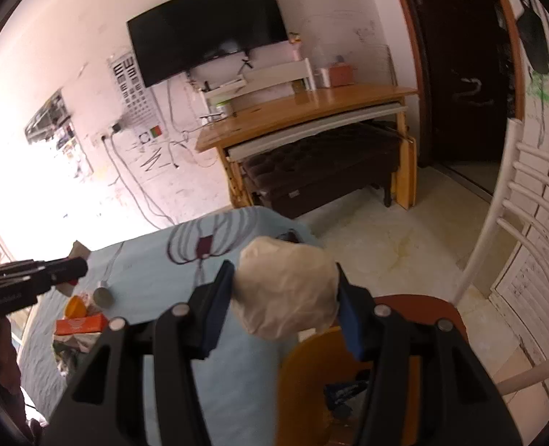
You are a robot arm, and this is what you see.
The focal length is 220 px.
camera range to the yellow bin at 306,385 - 30.0 cm
camera range to the crumpled white paper ball at 285,298 - 9.5 cm
measured distance point 168,137 to the yellow bin at 306,385 - 153.6 cm
further back: point 203,49 or point 133,332 - Point 203,49
